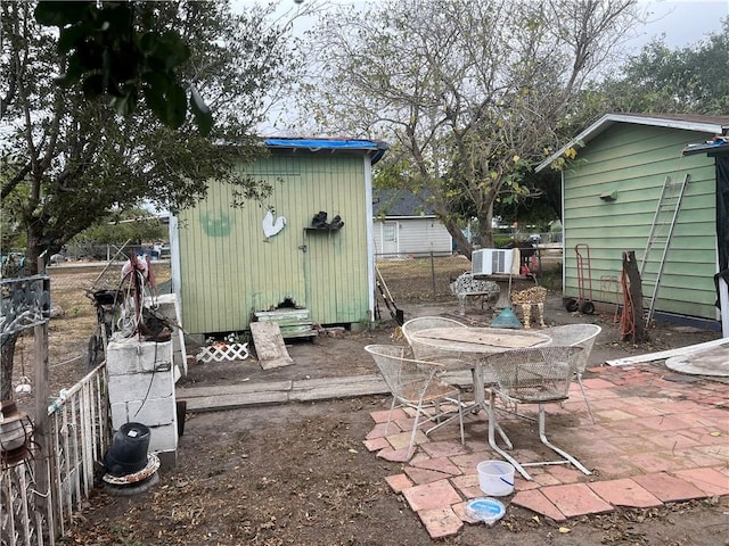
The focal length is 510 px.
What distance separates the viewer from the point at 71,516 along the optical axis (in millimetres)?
2723

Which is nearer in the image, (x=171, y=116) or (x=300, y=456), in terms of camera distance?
(x=171, y=116)

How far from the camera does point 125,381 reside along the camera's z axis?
133 inches

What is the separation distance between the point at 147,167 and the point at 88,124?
0.44m

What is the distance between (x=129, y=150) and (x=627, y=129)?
27.1 ft

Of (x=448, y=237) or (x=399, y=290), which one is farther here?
(x=448, y=237)

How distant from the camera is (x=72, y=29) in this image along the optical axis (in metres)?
0.96

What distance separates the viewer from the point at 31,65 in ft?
9.92

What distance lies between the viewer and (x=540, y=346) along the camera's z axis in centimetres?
340

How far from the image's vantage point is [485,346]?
12.2 feet

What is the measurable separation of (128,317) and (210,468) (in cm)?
125

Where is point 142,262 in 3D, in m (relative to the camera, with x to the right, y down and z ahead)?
(-1.77, -0.09, 4.06)

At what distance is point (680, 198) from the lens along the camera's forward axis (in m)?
7.38

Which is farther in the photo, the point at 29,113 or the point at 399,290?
the point at 399,290

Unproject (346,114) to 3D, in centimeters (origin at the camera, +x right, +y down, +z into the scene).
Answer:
(-35, -315, 1004)

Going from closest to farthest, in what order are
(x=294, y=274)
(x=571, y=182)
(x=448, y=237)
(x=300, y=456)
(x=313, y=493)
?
(x=313, y=493), (x=300, y=456), (x=294, y=274), (x=571, y=182), (x=448, y=237)

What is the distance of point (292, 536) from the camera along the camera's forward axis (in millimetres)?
2541

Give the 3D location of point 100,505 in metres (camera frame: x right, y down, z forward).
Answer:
(-1.54, 1.36, 2.95)

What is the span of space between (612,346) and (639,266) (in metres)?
2.45

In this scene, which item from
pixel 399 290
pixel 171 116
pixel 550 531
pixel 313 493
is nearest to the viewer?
pixel 171 116

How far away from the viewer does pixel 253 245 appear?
796 centimetres

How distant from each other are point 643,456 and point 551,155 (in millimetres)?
7781

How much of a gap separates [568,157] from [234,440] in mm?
8368
